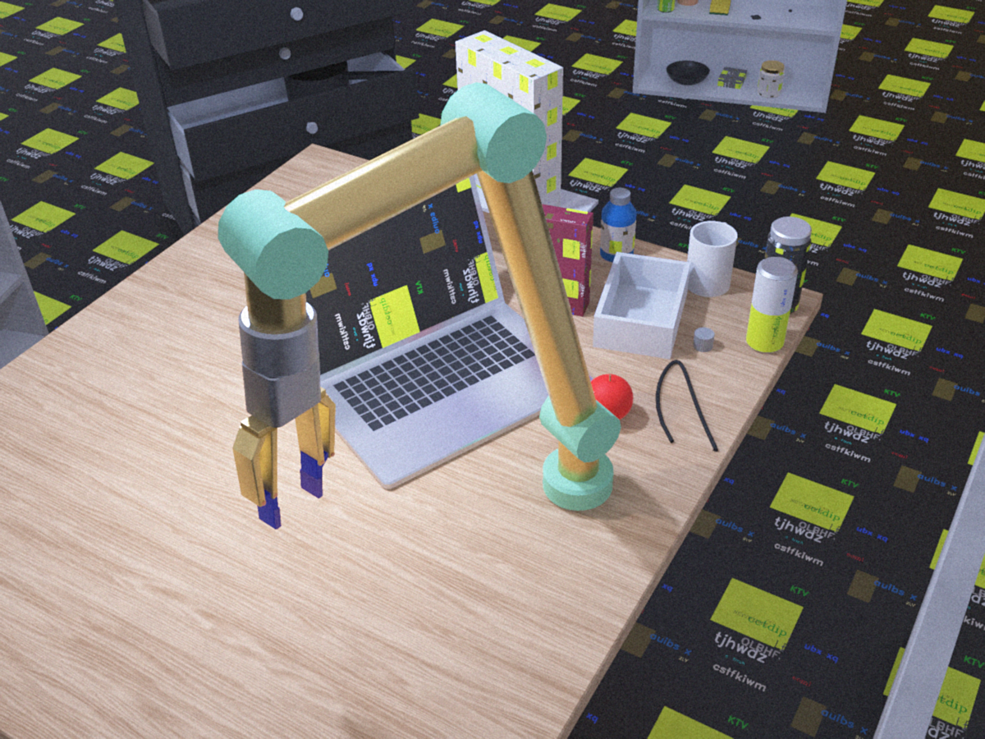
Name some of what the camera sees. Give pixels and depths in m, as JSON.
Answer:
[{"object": "bin", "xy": [641, 300], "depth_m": 1.668}]

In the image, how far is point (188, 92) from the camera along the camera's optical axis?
265.3 cm

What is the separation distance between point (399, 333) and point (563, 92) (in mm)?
2228

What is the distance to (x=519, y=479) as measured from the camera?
4.589ft

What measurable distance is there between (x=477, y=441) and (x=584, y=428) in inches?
8.30

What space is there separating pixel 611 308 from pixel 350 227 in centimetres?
78.4

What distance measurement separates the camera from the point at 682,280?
5.298 feet

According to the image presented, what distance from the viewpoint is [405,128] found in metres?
2.938

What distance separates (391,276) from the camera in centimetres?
155.1

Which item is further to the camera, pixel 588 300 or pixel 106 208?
pixel 106 208

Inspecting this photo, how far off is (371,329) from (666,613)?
854 millimetres

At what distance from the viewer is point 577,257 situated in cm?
157.9

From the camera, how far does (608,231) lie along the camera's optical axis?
171.5 centimetres

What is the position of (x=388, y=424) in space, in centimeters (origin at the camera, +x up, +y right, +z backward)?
(-7.3, -13.6, -146.2)

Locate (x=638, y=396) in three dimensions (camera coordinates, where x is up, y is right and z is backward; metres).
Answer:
(-0.036, 0.198, -1.511)

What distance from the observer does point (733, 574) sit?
6.911 feet

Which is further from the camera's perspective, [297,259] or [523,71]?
[523,71]
